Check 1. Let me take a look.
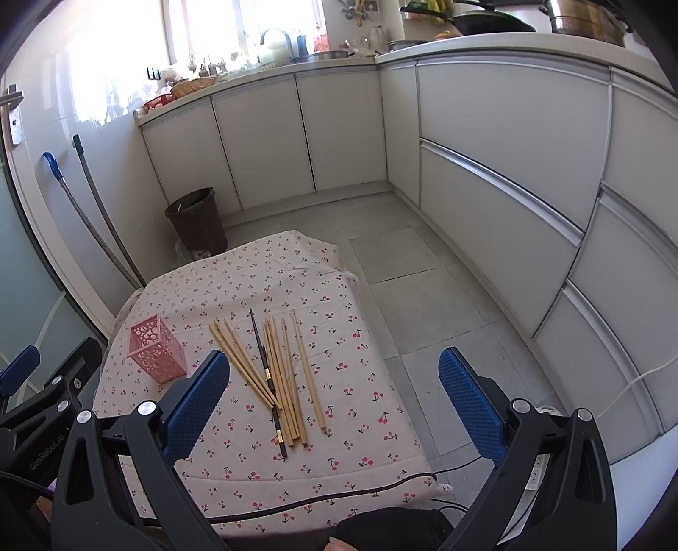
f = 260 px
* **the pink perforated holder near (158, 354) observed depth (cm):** 35
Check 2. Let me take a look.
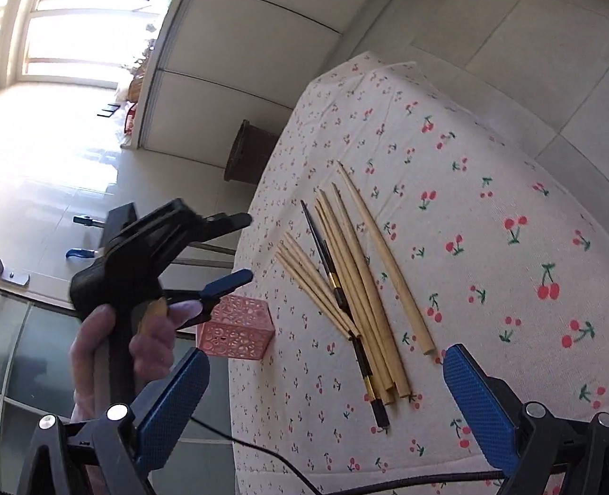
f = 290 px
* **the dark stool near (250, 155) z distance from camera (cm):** 105
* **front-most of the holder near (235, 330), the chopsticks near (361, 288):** chopsticks
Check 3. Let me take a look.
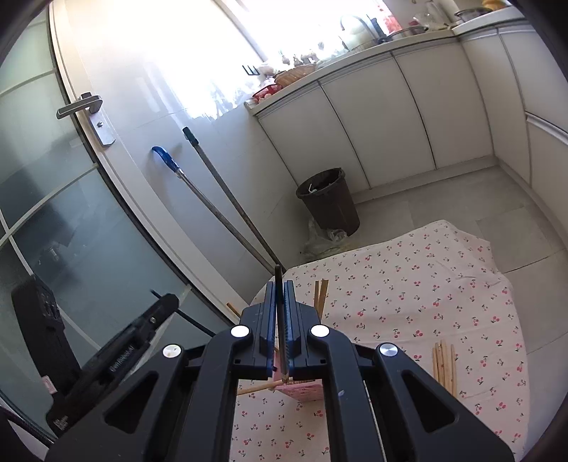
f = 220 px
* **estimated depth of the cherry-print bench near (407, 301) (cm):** 35
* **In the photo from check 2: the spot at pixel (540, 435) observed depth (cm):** 4
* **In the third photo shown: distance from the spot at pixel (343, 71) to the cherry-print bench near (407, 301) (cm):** 100
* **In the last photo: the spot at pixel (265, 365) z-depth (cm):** 6
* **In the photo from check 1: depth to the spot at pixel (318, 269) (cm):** 57
